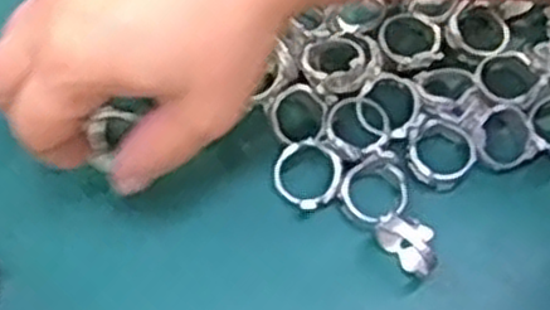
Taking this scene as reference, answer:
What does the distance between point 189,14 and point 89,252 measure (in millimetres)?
113

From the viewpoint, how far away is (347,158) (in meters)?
0.34

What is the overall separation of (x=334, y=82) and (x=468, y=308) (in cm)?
9.8

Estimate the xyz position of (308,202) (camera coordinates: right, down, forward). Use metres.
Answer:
(0.012, 0.018, 0.337)

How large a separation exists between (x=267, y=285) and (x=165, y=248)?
0.132 feet

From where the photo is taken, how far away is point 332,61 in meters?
0.37

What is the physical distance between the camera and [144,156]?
304 mm

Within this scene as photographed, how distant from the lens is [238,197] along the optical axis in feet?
1.13

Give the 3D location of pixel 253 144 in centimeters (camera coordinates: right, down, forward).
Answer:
(-0.9, -0.4, 35.5)

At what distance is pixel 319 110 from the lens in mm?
363

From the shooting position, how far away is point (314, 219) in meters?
0.34

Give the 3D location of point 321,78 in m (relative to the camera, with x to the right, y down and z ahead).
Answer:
(0.018, -0.031, 0.357)

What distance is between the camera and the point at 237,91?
28.3 cm

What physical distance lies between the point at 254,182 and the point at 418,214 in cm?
6.3

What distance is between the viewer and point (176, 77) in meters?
0.27

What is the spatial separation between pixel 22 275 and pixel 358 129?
5.69 inches

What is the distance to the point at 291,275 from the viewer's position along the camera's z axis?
1.096ft

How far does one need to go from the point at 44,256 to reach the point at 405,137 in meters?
0.15
